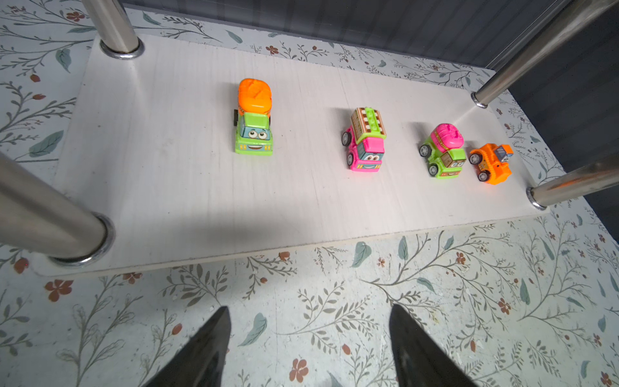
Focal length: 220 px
Prompt: Can you estimate how far the surface at (358, 14) is from the surface at (396, 181)? Tell me briefly.
Response: About 35.7 cm, straight-line.

Prompt: Figure out whether the surface at (411, 322) or the surface at (358, 14) is nearer the camera. Answer in a sentence.
Response: The surface at (411, 322) is nearer the lens.

Prompt: depth of the surface at (143, 172)
Tell me briefly.
Response: About 15.3 cm.

Prompt: which one is more distant the surface at (396, 181) or the surface at (311, 59)
Answer in a sentence.
Response: That would be the surface at (311, 59).

Prompt: Which is nearest the camera out of the surface at (557, 37) and the surface at (112, 303)? Answer in a sentence.
Response: The surface at (112, 303) is nearer.

